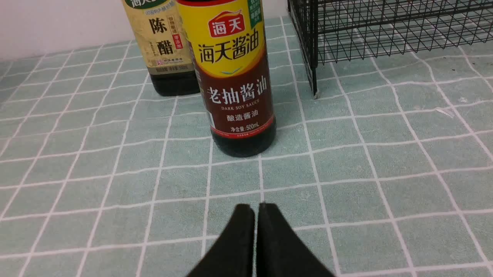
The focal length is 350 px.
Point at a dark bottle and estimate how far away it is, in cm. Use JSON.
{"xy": [223, 22], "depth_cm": 24.1}
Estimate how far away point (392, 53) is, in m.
0.426
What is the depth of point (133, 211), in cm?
29.9
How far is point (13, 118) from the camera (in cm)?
43.5
